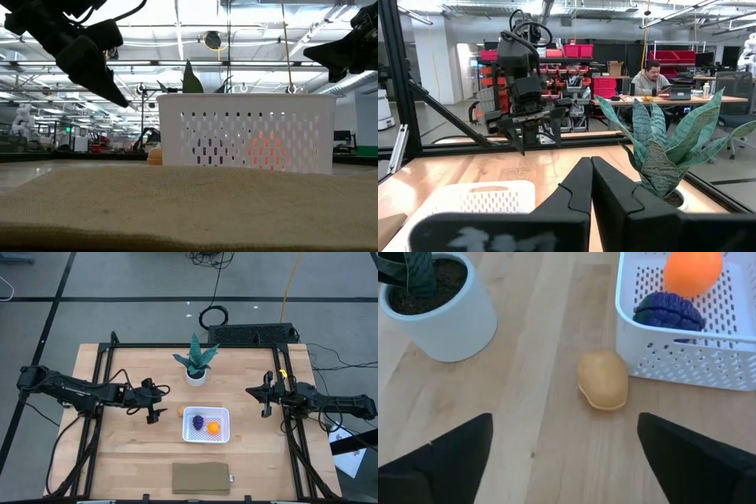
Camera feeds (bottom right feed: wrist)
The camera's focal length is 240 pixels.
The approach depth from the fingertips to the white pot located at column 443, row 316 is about 12.6 centimeters.
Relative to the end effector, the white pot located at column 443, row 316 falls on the left.
